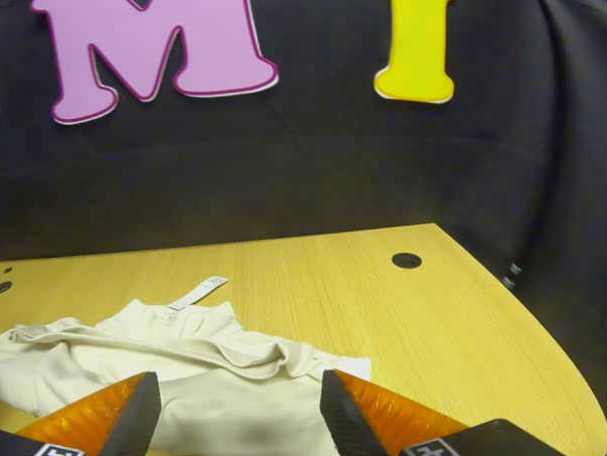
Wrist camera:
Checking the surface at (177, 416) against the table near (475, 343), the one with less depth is the surface at (177, 416).
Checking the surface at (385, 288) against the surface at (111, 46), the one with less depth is the surface at (111, 46).
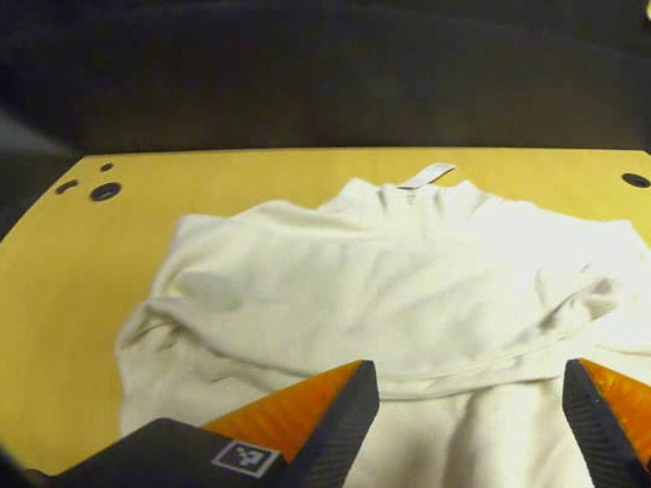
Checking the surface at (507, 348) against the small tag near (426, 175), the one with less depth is the surface at (507, 348).
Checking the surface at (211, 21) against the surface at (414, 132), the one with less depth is the surface at (211, 21).
